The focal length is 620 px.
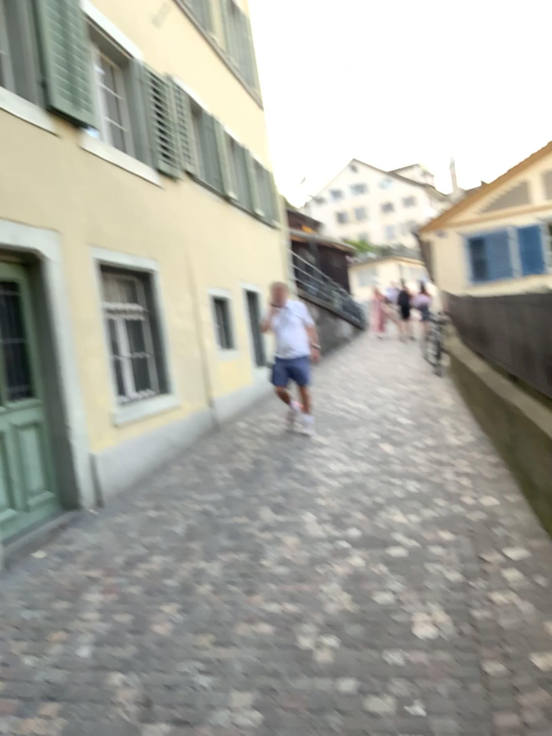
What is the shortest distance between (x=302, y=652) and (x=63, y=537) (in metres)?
2.43

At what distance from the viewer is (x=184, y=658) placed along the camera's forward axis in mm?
2725

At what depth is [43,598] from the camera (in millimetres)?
3500

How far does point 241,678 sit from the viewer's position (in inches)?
99.1

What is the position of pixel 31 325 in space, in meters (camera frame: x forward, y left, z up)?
(4.78, 1.90, 0.32)

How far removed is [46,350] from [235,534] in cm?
211

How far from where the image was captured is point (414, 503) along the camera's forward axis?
171 inches

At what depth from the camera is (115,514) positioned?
4.89m

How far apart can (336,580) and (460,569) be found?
2.14 ft

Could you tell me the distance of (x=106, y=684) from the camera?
8.54 ft

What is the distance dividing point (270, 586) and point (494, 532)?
4.48 ft

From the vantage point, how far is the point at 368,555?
11.9 feet

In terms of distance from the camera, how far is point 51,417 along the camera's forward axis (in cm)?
490

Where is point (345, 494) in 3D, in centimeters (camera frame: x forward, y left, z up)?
(477, -52, -99)

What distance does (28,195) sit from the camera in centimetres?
491

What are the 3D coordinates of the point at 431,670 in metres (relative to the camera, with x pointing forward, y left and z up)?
(2.44, -0.61, -1.20)

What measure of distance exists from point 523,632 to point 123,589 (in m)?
2.13
